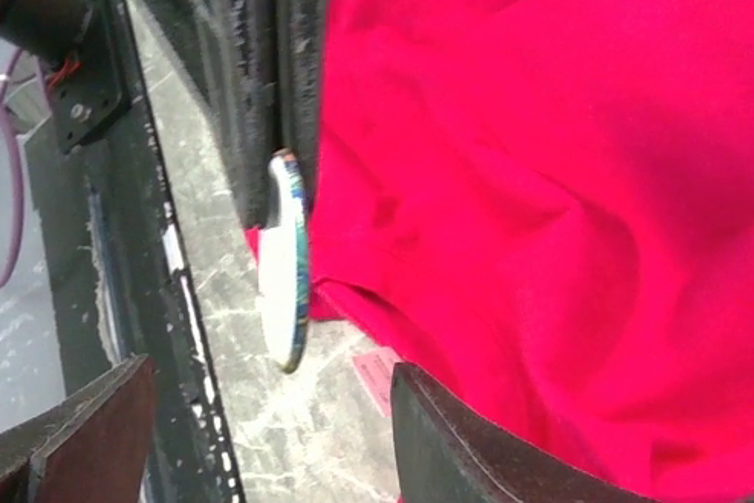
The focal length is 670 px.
> what's the forward distance to the garment at pixel x=623, y=219 from the fingertips along the gripper's pointing direction
Round it. Use a full sentence.
The remaining forward travel before the fingers are even with the garment at pixel x=623, y=219 is 10 cm.
> Lateral shift needed to align the end effector with the garment at pixel x=623, y=219? Round it. Use a full sentence.
Centering the tool tip on the garment at pixel x=623, y=219 calls for a sideways translation of 13 cm right.
